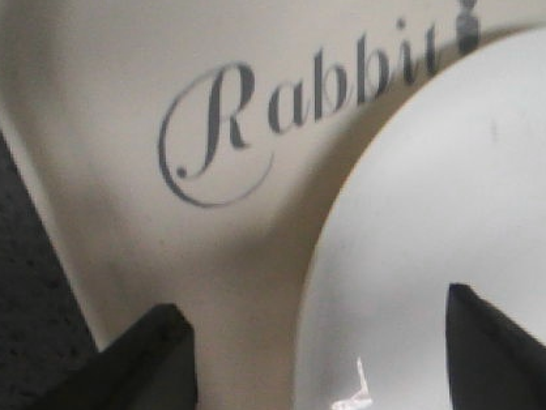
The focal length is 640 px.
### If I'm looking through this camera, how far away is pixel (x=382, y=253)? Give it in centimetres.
Approximately 17.2cm.

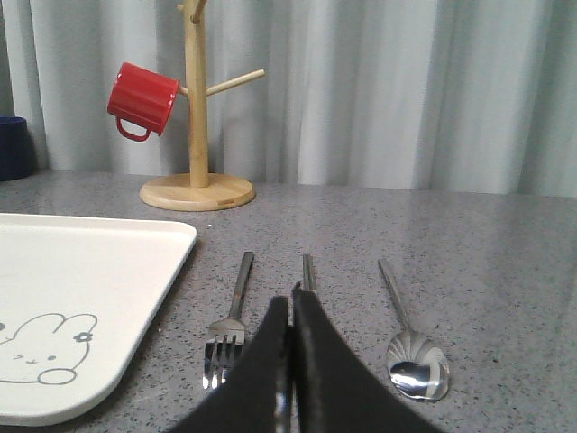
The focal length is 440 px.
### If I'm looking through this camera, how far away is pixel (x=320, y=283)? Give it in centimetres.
Approximately 37.4cm.

